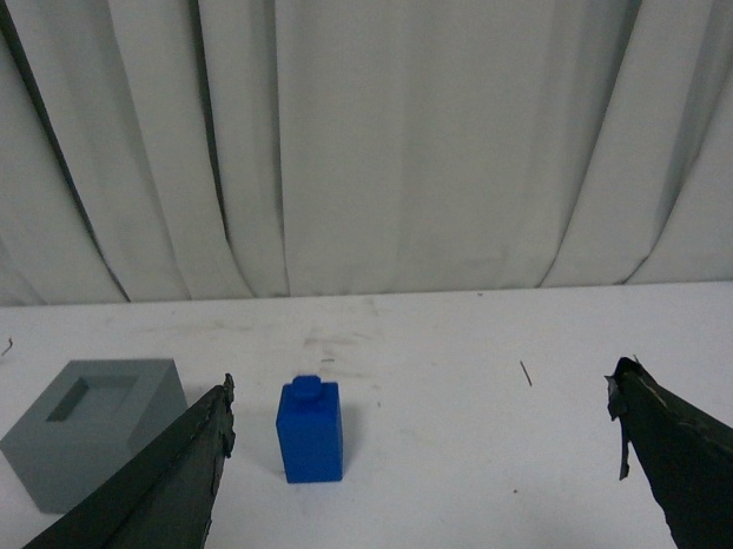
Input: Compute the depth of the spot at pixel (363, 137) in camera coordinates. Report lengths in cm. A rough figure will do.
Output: That's 49 cm.
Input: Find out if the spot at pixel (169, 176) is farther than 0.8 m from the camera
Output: No
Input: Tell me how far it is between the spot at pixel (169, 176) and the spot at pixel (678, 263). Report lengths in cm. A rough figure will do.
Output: They're about 63 cm apart.
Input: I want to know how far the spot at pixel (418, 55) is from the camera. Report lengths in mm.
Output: It's 454 mm away.
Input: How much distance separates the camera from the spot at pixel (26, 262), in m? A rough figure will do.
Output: Around 0.55 m.
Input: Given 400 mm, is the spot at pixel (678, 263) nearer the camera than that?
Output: No
